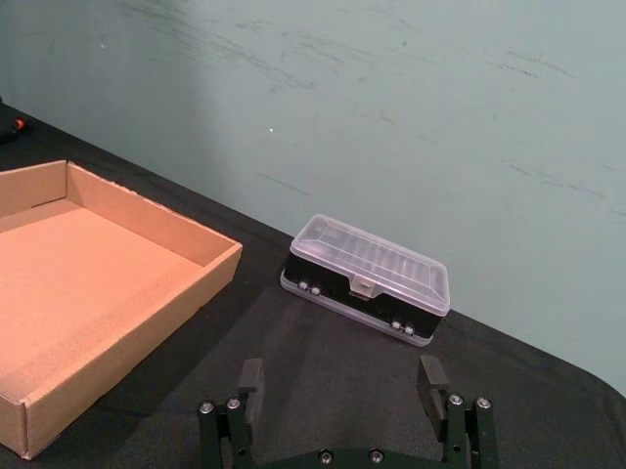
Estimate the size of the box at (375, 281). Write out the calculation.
Actual size ≈ 15.3 cm
Opposite edges: (290, 246), (447, 312)
Apparent size = √((447 - 290)² + (312 - 246)²) = 170 px
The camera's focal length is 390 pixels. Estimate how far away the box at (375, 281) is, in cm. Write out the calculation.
Depth = focal length × actual size / apparent size = 390 × 15.3 / 170 = 35.1 cm
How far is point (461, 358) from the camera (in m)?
0.37
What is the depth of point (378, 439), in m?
0.26
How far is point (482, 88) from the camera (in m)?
0.57
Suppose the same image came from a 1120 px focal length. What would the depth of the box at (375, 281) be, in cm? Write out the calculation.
Depth = focal length × actual size / apparent size = 1120 × 15.3 / 170 = 100.8 cm
